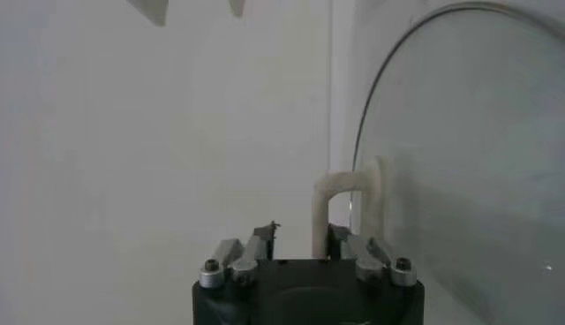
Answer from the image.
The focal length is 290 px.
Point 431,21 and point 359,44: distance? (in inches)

6.2 inches.

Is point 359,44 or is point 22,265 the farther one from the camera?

Point 22,265.

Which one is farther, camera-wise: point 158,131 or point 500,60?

Point 158,131.

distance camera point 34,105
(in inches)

19.4 inches.

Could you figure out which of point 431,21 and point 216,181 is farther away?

Point 216,181.

